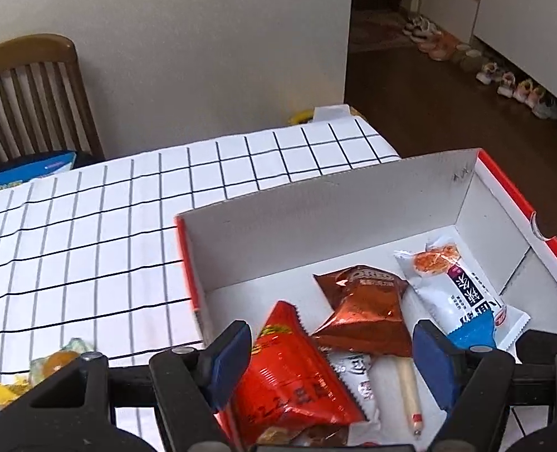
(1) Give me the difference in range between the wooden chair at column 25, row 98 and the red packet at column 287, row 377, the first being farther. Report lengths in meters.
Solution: 0.725 meters.
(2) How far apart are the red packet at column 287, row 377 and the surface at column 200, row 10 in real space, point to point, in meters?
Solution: 1.013 meters.
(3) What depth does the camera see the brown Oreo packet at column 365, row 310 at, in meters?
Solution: 0.298 meters.
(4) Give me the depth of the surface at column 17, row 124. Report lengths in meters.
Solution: 1.006 meters.
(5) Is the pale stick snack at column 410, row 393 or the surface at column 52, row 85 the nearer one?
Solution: The pale stick snack at column 410, row 393.
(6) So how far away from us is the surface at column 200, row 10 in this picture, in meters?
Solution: 0.983 meters.
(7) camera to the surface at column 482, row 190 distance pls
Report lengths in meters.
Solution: 0.349 meters.
